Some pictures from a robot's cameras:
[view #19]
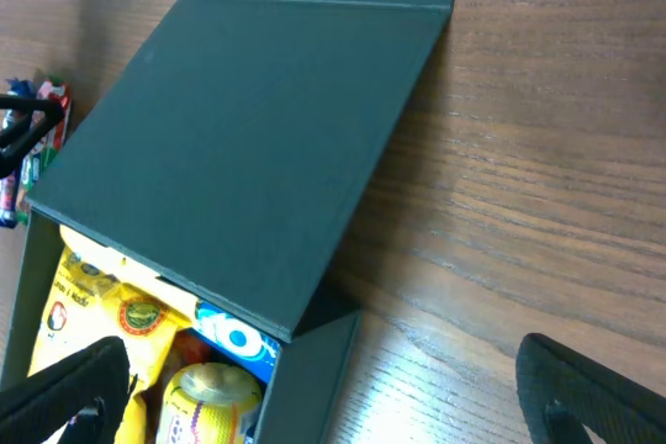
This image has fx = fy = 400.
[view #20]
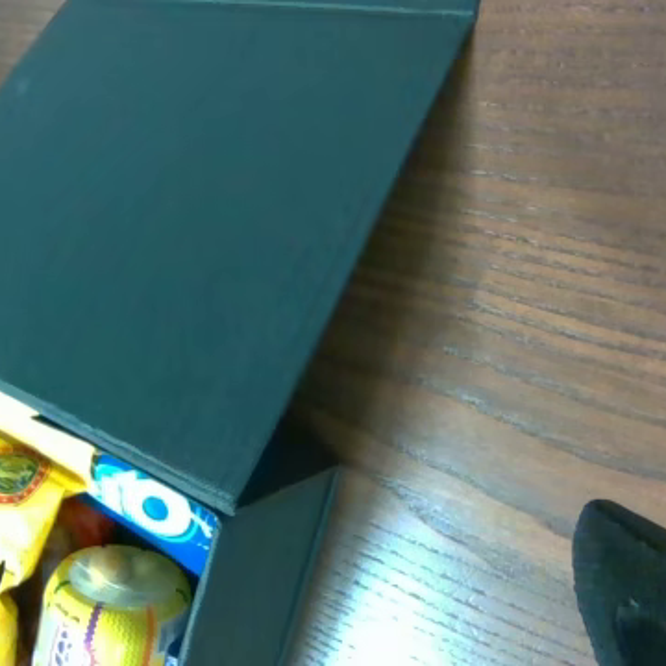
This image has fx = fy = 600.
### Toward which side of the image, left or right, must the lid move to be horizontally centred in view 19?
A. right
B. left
A. right

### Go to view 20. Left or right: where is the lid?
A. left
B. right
A. left

